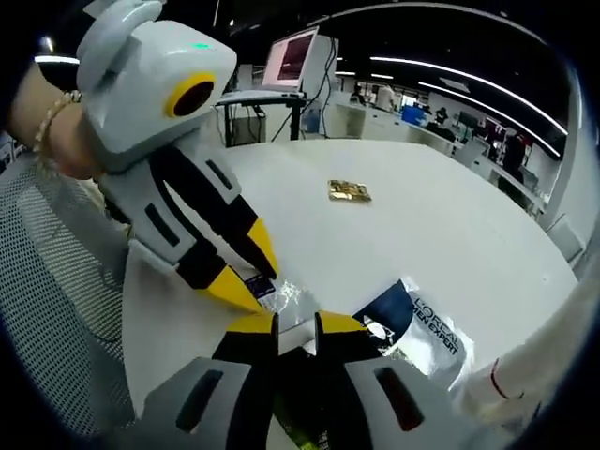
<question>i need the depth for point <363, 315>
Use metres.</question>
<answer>0.136m</answer>
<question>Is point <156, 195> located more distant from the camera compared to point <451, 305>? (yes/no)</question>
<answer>No</answer>
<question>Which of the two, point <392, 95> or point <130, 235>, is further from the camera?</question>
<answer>Point <392, 95></answer>
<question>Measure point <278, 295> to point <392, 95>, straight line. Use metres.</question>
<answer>4.644m</answer>
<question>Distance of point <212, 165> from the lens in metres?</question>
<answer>0.125m</answer>
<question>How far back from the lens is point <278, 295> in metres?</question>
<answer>0.150m</answer>
